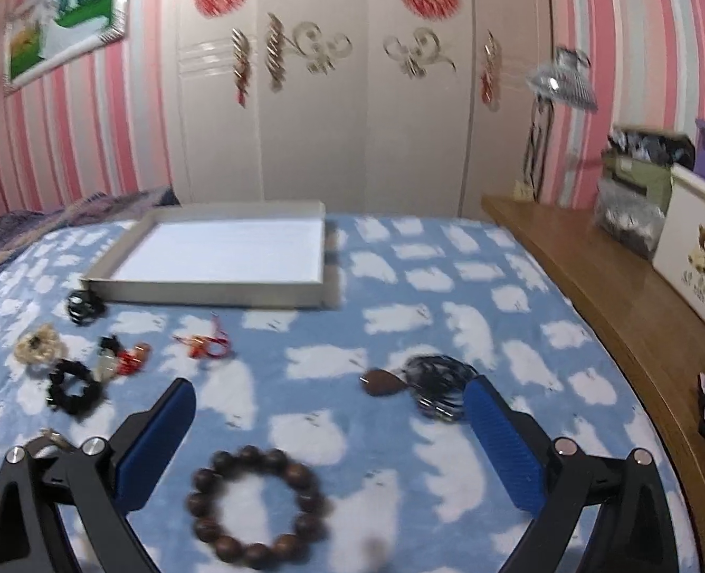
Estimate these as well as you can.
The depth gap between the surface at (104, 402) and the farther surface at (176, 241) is 10 in.
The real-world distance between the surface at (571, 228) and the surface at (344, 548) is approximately 31 in.
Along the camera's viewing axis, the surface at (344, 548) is 6 in out.
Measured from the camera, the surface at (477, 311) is 14 in away.
